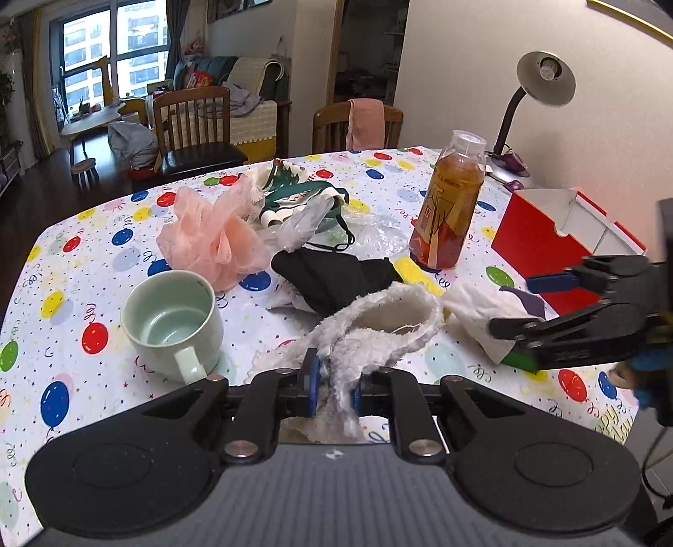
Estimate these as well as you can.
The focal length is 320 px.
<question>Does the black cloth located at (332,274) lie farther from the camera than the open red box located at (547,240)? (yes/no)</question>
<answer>No.</answer>
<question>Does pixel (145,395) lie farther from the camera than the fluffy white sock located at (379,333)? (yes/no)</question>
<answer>Yes.</answer>
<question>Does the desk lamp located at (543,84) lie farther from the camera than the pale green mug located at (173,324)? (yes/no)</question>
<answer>Yes.</answer>
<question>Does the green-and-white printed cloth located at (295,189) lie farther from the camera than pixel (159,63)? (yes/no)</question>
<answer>No.</answer>
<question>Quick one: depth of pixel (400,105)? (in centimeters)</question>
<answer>Maybe 115.3 cm.</answer>
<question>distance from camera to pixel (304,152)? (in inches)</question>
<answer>It's roughly 84.4 in from the lens.</answer>
